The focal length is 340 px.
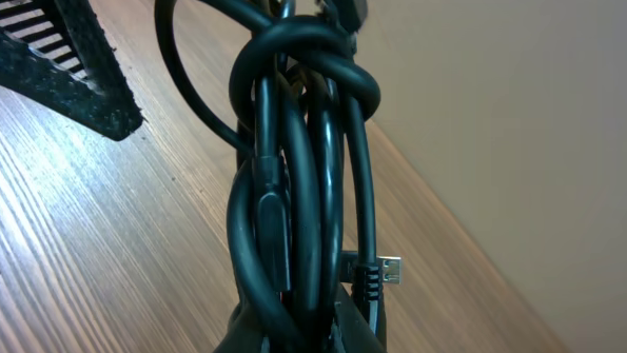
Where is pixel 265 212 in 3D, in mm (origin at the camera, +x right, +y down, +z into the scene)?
(-11, 8, 80)

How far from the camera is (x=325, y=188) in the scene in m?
0.088

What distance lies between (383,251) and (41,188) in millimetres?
402

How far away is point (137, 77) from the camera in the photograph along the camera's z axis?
1.371ft

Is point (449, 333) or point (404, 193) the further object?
point (404, 193)

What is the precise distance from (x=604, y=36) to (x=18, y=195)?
646mm

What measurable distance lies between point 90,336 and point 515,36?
23.11 inches

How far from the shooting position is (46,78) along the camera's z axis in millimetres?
110

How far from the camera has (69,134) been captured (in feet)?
1.107

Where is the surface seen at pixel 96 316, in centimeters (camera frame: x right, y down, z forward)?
(-17.9, 11.6, 27.5)

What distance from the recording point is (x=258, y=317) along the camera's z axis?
70 mm

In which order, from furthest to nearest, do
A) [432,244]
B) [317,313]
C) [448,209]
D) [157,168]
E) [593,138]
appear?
[448,209] → [432,244] → [593,138] → [157,168] → [317,313]

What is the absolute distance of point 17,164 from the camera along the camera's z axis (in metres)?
0.300

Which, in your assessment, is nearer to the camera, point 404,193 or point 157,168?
point 157,168

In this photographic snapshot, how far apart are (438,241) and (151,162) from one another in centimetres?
44.5

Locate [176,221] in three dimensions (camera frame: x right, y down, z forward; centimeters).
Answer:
(-14.3, 4.7, 35.2)

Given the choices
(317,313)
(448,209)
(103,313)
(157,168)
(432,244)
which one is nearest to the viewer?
(317,313)

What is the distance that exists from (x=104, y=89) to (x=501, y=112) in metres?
0.528

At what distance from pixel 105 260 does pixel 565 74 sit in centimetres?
57.4

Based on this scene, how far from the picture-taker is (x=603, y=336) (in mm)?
544

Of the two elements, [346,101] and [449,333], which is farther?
[449,333]

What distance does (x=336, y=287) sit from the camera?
85 millimetres

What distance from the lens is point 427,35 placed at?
53.0cm
